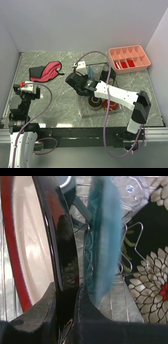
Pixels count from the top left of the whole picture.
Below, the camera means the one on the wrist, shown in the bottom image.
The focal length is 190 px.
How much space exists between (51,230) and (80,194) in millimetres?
307

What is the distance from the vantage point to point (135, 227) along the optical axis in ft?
1.10

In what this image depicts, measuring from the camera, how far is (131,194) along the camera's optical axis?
0.28 meters

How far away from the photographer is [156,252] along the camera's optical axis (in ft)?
1.02

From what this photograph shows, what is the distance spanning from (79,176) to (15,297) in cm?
27.7

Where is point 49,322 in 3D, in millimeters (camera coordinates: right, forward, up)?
(-14, 75, -25)

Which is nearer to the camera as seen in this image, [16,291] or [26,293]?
[26,293]

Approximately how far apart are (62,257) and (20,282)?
0.14 meters

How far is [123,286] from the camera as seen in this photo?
1.245 feet

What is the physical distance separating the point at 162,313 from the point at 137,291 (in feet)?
0.19

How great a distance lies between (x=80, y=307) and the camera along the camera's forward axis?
0.10 metres

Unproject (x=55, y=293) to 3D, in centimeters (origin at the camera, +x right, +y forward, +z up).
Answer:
(-1.8, 11.4, -2.0)

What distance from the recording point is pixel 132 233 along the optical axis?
0.34 metres

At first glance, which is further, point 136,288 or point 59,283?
point 136,288

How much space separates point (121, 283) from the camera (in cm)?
38.0

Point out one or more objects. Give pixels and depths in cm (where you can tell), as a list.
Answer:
- round blue plate (105, 232)
- glossy round black plate (61, 242): 11.7 cm

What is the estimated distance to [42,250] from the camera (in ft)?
0.66
